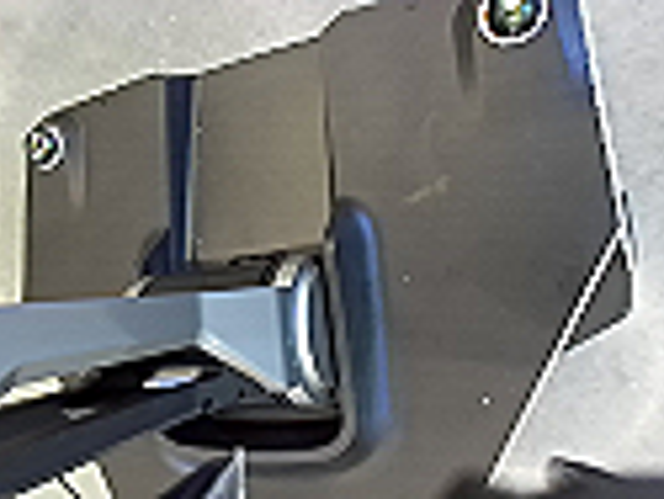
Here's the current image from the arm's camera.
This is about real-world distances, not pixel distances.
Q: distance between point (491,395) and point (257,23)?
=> 683 millimetres
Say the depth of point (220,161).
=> 551 millimetres
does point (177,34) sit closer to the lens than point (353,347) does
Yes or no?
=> No
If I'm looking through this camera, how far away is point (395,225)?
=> 418 millimetres
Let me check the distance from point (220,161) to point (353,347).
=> 276 millimetres
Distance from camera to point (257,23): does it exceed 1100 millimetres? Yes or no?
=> No
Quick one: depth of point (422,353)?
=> 398 millimetres
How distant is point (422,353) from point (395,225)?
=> 110 millimetres
